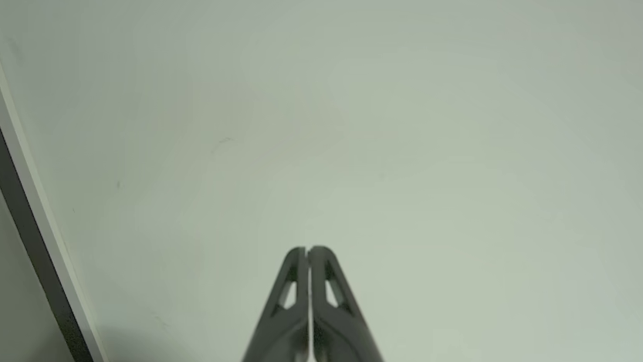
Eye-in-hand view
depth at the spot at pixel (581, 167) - 600 mm
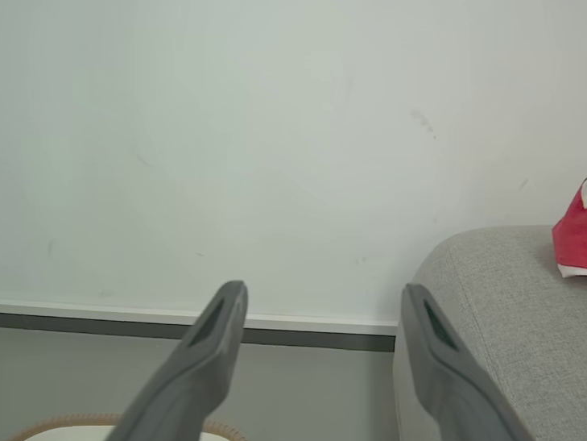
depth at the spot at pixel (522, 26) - 491 mm
